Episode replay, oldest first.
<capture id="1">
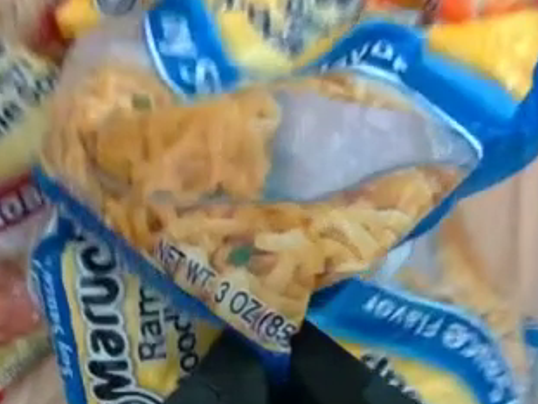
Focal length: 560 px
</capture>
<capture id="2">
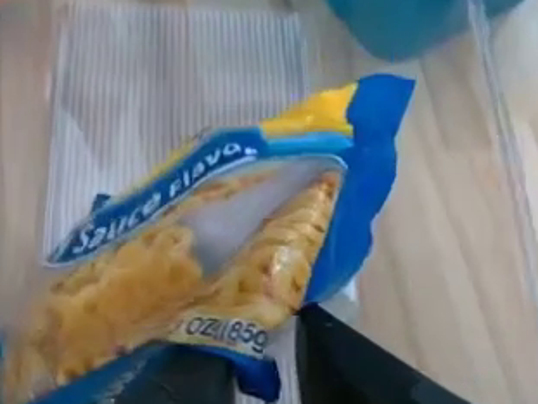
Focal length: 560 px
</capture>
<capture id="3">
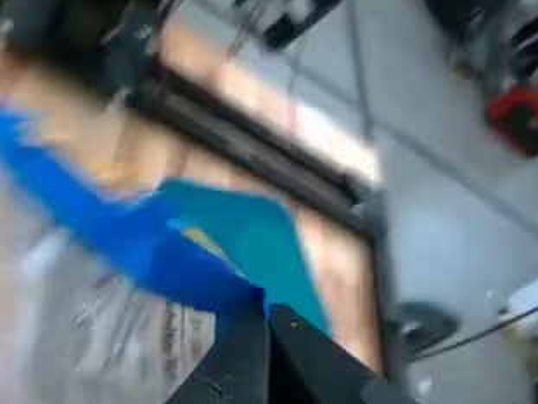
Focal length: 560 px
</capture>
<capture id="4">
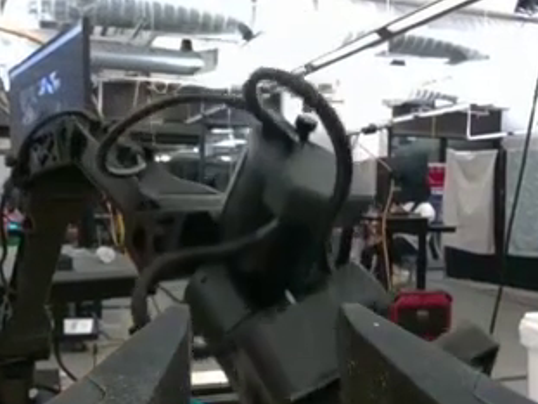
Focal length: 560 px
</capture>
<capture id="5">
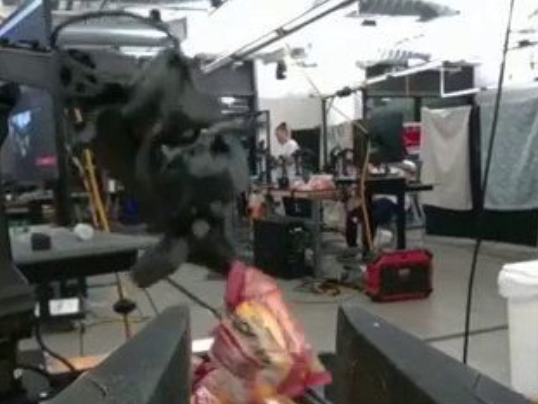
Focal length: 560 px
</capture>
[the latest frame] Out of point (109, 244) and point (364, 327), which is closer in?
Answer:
point (364, 327)
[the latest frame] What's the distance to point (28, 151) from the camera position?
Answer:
approx. 1248 millimeters
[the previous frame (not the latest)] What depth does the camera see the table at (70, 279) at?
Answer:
approx. 1168 millimeters
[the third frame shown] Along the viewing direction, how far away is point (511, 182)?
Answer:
approx. 3565 millimeters
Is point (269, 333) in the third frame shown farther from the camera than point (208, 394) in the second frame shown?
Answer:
yes
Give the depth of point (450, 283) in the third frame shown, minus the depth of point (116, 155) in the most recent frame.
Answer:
1939 millimeters
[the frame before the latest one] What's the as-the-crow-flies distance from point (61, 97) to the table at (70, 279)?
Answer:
approx. 419 millimeters
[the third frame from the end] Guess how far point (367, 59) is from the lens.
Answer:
approx. 3279 millimeters
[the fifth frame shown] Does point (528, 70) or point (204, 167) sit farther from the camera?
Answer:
point (528, 70)
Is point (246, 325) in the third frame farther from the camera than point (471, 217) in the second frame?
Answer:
no
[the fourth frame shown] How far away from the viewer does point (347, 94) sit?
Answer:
approx. 5578 millimeters
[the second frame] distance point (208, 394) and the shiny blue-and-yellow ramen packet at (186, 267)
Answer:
approx. 37 millimeters
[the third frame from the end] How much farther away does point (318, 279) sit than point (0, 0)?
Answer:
approx. 85 millimeters
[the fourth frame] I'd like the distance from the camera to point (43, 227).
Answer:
approx. 583 millimeters
